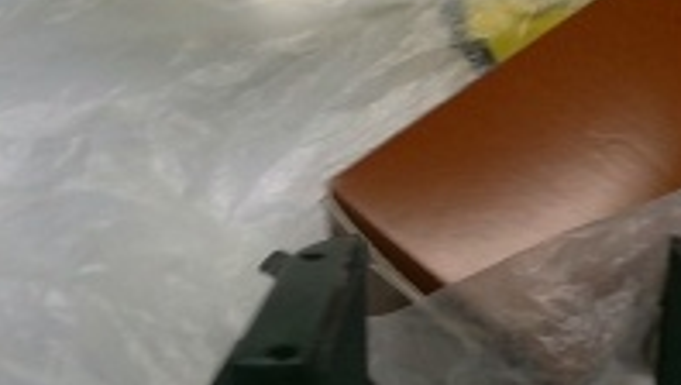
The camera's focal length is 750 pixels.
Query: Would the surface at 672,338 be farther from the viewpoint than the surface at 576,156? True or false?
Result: False
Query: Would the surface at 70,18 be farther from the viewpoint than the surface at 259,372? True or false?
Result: True
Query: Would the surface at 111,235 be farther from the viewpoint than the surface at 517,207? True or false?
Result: True
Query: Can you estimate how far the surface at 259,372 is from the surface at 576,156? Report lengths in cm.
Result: 6.7 cm
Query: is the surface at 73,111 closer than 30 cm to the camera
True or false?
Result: True
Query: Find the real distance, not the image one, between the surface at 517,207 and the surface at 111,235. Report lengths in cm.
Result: 10.7 cm
